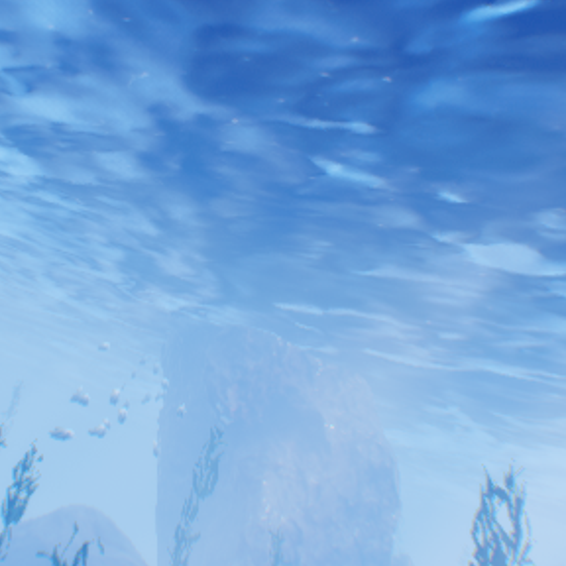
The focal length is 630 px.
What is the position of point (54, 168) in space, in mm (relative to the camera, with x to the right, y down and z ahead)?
(-6738, -3377, 17358)

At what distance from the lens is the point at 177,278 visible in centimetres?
2465

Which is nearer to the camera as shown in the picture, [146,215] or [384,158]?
[384,158]

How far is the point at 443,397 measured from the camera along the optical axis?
32171 mm

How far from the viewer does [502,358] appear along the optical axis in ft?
79.4

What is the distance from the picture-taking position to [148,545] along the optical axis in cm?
6327

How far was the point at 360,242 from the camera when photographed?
17.5 m

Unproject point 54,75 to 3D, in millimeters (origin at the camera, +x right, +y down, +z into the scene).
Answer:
(-5024, -4546, 12678)

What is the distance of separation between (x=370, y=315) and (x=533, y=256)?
7.89 metres

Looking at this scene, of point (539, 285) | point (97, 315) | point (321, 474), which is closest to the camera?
point (539, 285)

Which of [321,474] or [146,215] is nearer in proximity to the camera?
[146,215]

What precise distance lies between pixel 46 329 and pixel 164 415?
645 inches

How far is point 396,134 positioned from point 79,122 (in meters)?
7.49

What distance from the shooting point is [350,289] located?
836 inches

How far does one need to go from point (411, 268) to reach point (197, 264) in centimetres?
775

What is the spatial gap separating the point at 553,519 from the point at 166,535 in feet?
151

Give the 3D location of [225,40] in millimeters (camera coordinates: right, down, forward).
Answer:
(-1029, -4302, 10553)

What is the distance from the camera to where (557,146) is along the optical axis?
38.5 ft

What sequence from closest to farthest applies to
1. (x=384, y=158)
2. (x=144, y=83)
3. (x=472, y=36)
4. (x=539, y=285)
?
(x=472, y=36) → (x=144, y=83) → (x=384, y=158) → (x=539, y=285)

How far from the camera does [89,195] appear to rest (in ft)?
61.5

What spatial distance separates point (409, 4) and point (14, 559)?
82.2ft

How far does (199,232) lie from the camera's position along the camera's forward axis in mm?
19572

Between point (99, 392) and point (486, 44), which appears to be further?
point (99, 392)
